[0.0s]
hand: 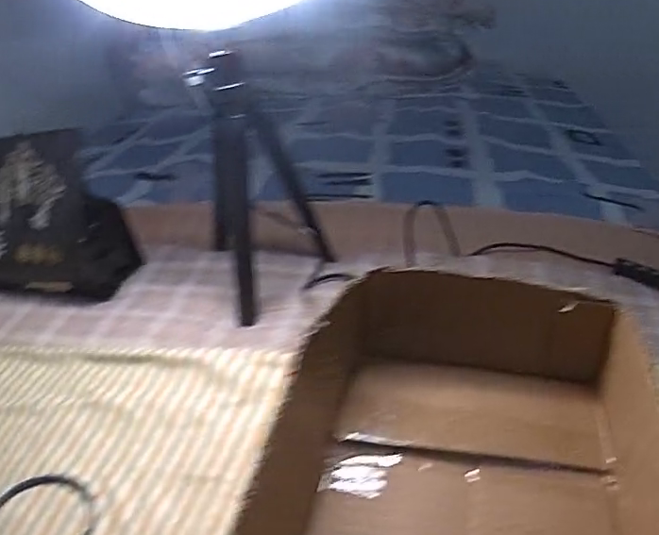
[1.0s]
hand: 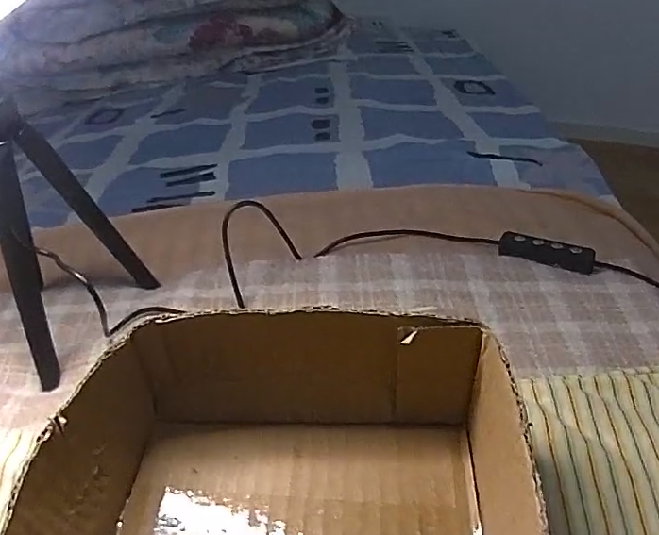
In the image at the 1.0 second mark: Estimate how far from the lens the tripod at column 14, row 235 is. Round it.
around 13 inches
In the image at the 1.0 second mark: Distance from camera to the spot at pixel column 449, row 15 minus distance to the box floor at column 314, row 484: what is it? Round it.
around 47 inches
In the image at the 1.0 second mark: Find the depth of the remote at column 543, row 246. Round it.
around 16 inches
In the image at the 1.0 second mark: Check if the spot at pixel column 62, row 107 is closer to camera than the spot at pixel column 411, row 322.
no
